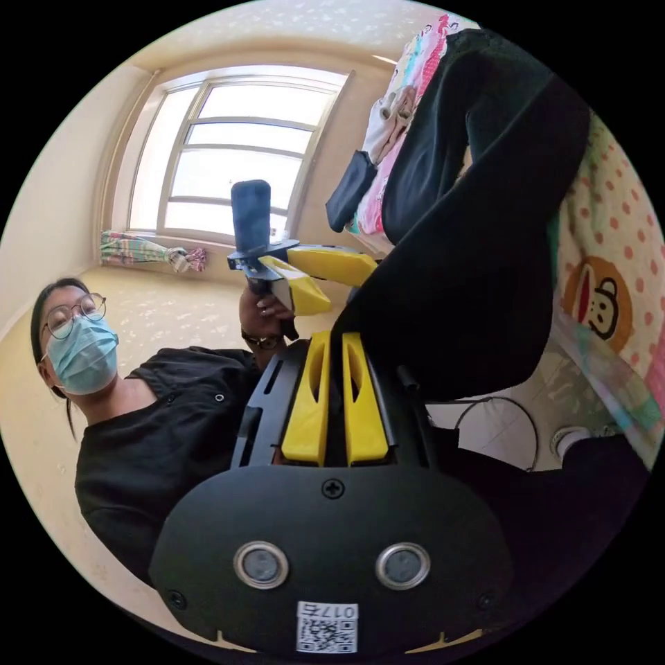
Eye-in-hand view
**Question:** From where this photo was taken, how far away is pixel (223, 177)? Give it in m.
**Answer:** 1.196 m

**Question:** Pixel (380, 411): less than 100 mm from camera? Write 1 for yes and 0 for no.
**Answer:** 1

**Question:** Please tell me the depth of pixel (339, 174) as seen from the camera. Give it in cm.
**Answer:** 118.3 cm

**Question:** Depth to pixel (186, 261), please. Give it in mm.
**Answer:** 1266 mm

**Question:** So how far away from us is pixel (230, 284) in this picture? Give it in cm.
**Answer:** 153.7 cm

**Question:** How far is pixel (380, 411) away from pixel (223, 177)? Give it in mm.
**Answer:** 2087 mm

